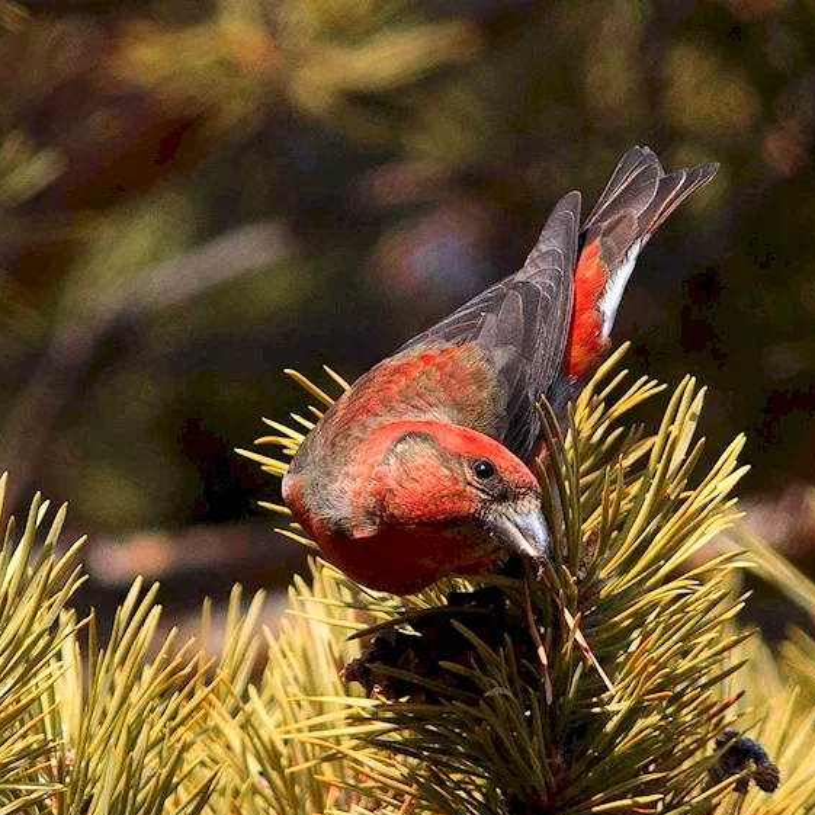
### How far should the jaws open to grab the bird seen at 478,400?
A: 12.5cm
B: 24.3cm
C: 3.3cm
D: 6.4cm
D

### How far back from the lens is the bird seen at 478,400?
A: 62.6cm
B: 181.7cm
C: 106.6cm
A

